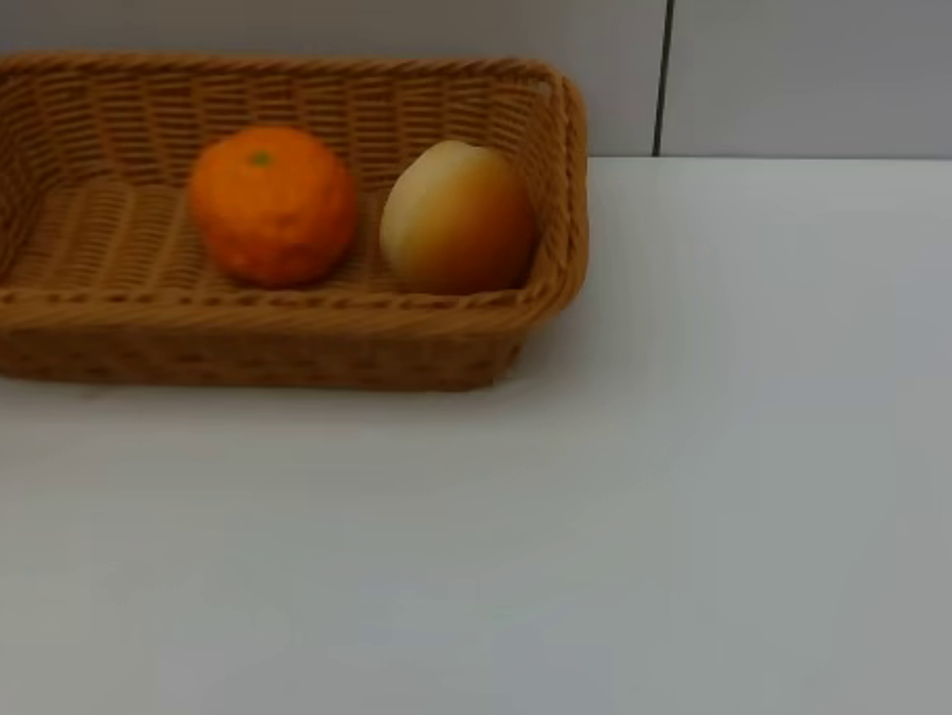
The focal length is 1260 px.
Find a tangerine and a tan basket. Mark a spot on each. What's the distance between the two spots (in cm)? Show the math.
Tangerine: at (271, 193), depth ≈ 55.7 cm
Tan basket: at (34, 235), depth ≈ 62.7 cm
Offset across the image ≈ 12.8 cm
Depth offset = 62.7 - 55.7 = 7.0 cm
Distance = √(offset across the image² + depth offset²) = √(12.8² + 7.0²) = 14.6 cm
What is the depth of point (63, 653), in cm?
46.3
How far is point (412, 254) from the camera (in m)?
0.533
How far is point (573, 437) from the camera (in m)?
0.540
